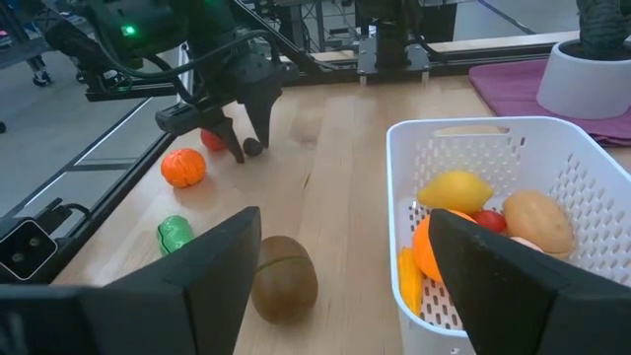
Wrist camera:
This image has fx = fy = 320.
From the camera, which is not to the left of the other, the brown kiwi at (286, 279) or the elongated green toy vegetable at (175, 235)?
the brown kiwi
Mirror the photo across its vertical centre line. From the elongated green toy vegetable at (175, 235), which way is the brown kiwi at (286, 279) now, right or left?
left
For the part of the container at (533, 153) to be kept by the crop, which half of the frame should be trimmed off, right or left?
left
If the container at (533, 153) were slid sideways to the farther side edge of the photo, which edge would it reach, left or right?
left
